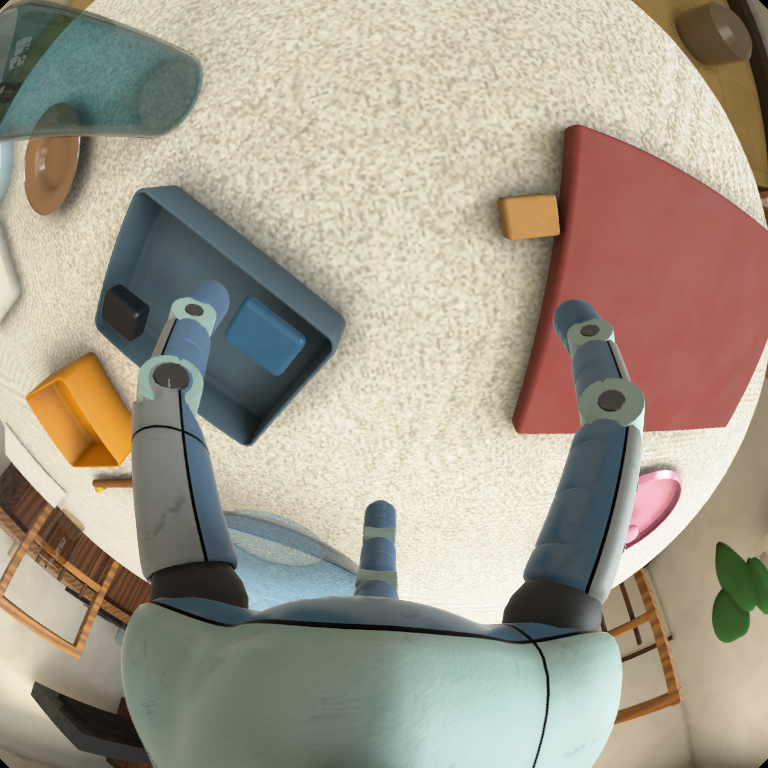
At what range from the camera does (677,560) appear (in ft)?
5.658

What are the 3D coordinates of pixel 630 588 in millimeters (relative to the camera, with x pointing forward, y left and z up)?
(2105, -2471, -2050)

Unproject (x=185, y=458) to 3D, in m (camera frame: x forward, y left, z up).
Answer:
(0.055, 0.040, -0.015)

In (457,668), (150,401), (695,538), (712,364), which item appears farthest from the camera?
(695,538)

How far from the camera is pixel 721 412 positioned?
0.252 meters

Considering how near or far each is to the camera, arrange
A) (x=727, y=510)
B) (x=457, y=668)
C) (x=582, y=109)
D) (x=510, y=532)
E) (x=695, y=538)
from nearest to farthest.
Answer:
(x=457, y=668) → (x=582, y=109) → (x=510, y=532) → (x=727, y=510) → (x=695, y=538)

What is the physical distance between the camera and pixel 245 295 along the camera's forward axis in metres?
0.234

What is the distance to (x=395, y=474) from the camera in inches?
13.35

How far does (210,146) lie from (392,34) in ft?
0.503

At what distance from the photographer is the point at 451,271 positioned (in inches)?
8.73

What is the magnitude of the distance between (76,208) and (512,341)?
17.24 inches

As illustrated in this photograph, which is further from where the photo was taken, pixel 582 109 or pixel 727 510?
pixel 727 510

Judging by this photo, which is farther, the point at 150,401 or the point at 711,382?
the point at 711,382

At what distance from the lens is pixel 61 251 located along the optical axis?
0.664 ft

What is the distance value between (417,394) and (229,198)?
0.224m

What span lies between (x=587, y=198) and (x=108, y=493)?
80.4 cm

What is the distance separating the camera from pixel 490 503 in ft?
1.198

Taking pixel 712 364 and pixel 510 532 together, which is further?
pixel 510 532

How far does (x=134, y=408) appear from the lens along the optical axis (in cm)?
6.0

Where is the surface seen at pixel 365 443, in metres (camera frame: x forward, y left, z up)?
(0.316, 0.018, -0.059)

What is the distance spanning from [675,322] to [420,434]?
26.9 centimetres

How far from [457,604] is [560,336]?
693 mm

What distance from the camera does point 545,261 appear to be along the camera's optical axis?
211 millimetres
